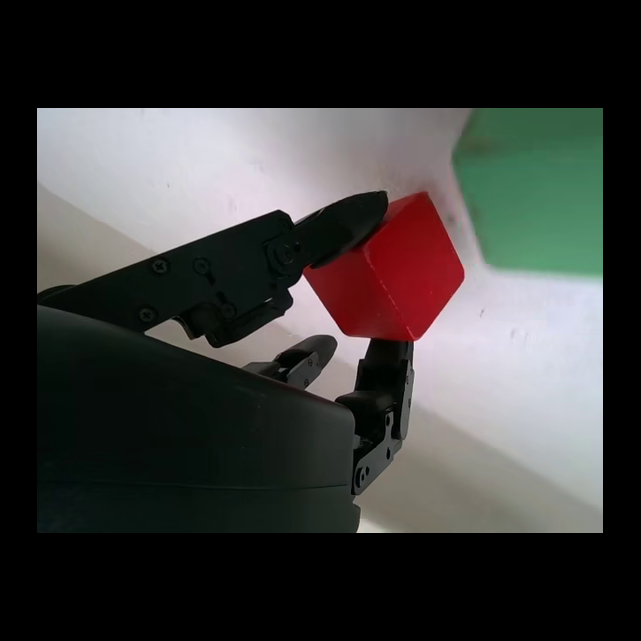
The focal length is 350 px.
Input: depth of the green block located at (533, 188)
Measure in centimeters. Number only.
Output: 8.4
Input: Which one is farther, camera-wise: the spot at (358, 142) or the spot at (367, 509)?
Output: spot at (367, 509)
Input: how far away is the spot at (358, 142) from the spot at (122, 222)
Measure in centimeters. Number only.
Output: 56.3
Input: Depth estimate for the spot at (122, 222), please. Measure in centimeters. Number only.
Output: 58.8
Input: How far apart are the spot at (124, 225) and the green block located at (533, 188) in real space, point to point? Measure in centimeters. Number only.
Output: 66.2
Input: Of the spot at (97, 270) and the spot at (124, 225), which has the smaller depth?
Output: spot at (124, 225)
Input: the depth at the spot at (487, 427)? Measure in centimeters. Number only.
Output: 57.0
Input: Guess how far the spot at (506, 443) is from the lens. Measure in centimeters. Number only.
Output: 60.6
